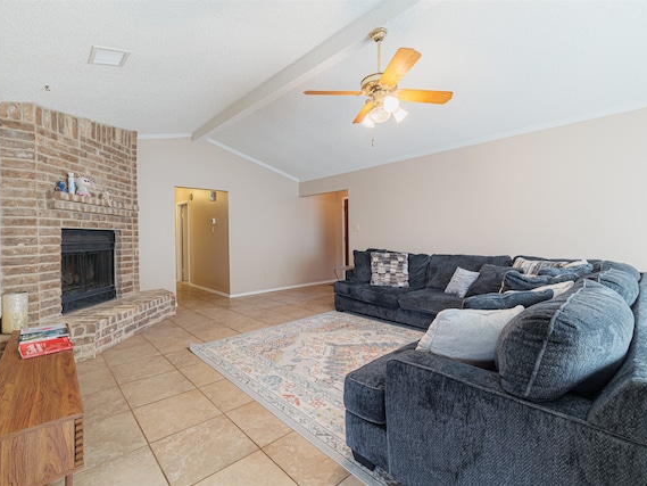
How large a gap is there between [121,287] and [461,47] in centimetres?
465

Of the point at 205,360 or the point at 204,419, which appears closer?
the point at 204,419

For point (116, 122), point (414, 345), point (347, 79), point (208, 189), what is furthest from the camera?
point (208, 189)

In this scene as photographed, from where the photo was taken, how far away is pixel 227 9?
81.9 inches

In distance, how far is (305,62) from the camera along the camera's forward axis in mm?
2713

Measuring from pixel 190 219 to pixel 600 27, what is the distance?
6673 millimetres

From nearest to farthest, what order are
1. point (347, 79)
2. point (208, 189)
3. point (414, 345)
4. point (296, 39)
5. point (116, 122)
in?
point (414, 345) < point (296, 39) < point (347, 79) < point (116, 122) < point (208, 189)

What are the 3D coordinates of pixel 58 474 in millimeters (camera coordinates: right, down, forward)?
(-1095, 952, 1254)

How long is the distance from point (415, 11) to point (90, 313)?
4.02 m

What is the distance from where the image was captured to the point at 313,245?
6.87 meters

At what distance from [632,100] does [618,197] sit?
34.6 inches

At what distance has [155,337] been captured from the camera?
340 centimetres

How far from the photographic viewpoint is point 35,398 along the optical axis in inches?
55.3

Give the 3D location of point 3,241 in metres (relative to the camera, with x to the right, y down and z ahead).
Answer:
(-2.85, -0.01, 2.69)

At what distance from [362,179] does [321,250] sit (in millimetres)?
2225

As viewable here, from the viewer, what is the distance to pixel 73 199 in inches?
126

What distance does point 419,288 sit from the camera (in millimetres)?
4149

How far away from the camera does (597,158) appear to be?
3227 mm

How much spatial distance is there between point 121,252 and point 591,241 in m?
5.52

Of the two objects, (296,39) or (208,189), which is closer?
(296,39)

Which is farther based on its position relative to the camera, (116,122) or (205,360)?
(116,122)

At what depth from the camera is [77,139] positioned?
3.43m

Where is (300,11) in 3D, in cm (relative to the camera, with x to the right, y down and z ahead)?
(-16, -160, 216)
